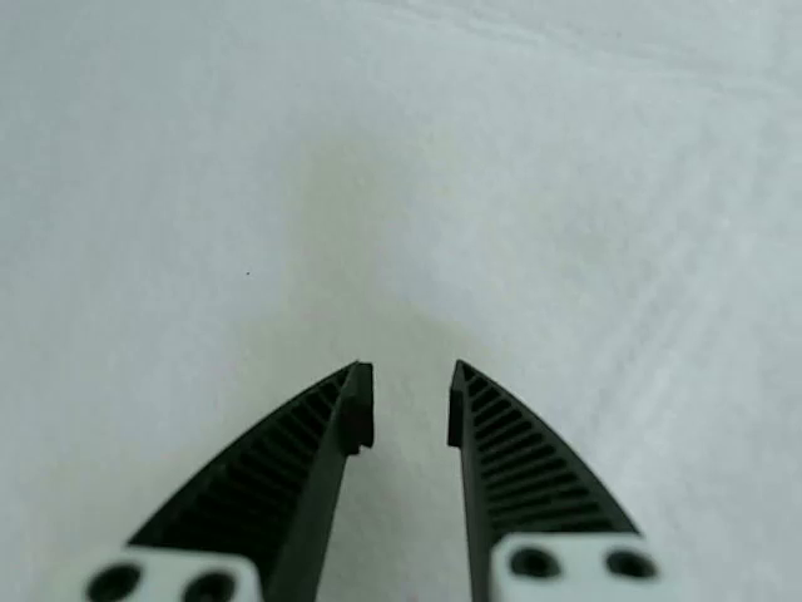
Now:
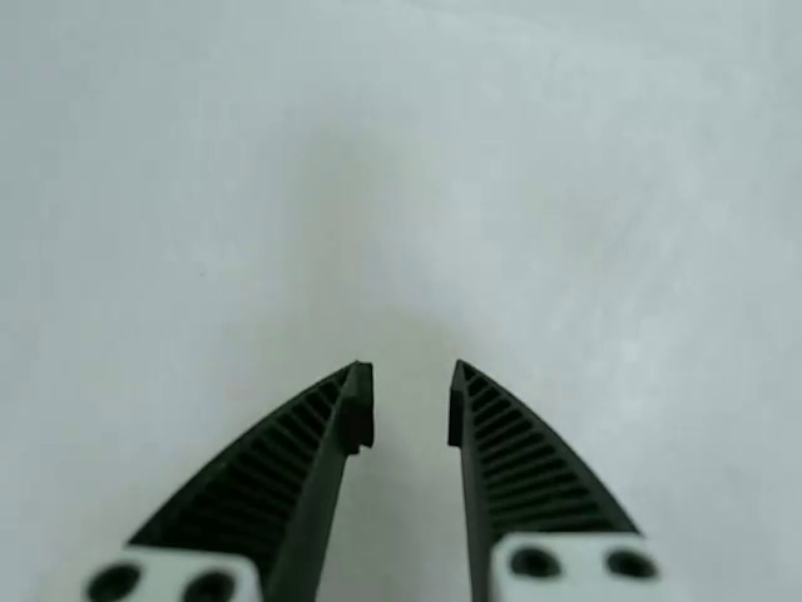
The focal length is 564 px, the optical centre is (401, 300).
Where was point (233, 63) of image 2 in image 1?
[281, 68]
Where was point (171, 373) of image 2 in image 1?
[198, 368]
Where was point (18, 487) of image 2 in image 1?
[35, 470]
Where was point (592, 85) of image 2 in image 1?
[639, 118]
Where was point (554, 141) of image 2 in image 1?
[599, 169]
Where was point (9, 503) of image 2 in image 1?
[25, 485]
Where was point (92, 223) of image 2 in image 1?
[129, 214]
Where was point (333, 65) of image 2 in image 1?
[381, 78]
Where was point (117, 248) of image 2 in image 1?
[153, 241]
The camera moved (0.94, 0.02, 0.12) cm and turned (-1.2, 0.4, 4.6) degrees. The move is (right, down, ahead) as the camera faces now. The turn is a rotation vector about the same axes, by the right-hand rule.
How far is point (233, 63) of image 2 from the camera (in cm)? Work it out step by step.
Same point in image 1: (281, 68)
Lens distortion: small
Without the rotation = (281, 68) rotated by (1.2, -0.4, -4.6) degrees = (257, 64)
Disparity in x = 257 - 233 = 24 px
Pixels from centre = 257 - 401 = -144 px
Depth = (focal length · move right - pixels from centre · move ahead) / disparity = (564 · 0.94 - (-144) · 0.12) / 24 = (530.16 - (-17.28)) / 24 = 547.44 / 24 = 22.8 cm
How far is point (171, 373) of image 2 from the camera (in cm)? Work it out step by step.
Same point in image 1: (198, 368)
Lens distortion: small
Without the rotation = (198, 368) rotated by (1.2, -0.4, -4.6) degrees = (200, 372)
Disparity in x = 200 - 171 = 29 px
Pixels from centre = 200 - 401 = -201 px
Depth = (focal length · move right - pixels from centre · move ahead) / disparity = (564 · 0.94 - (-201) · 0.12) / 29 = (530.16 - (-24.12)) / 29 = 554.28 / 29 = 19.1 cm
